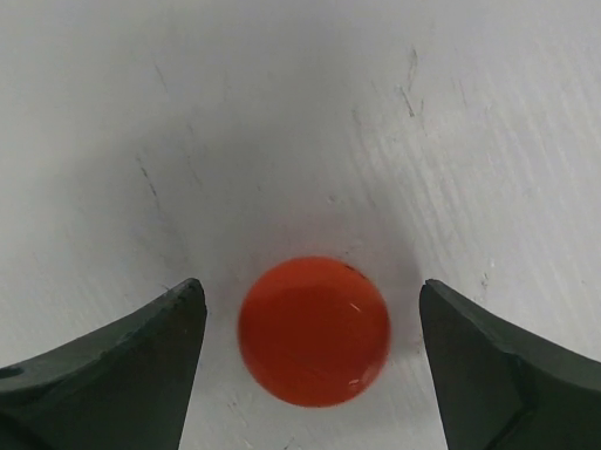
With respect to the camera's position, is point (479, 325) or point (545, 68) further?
point (545, 68)

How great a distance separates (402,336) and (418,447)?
0.045 metres

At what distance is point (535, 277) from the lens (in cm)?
15.5

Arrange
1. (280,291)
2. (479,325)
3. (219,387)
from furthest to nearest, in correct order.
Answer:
(219,387), (280,291), (479,325)

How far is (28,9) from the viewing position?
0.477ft

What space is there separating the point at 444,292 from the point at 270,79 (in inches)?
3.35

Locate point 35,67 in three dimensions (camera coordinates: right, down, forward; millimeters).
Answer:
(-84, -50, 148)

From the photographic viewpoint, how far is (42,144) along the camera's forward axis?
5.97 inches

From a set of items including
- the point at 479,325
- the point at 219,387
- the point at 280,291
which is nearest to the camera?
the point at 479,325

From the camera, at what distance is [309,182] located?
0.152m

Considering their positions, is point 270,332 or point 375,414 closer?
point 270,332

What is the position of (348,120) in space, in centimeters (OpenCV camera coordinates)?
(1.6, -3.4, 14.8)

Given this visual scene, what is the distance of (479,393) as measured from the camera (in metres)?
0.096

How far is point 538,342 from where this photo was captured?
0.092 meters

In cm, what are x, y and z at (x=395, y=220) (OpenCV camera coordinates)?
(3.2, -0.1, 15.3)

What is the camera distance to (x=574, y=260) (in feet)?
0.504

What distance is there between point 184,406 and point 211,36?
0.111 m

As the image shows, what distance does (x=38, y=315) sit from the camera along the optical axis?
161 mm

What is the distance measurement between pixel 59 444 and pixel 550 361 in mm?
82

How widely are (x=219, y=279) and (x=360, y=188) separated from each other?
0.057 m

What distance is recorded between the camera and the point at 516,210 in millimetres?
151

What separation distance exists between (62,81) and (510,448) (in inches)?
6.25
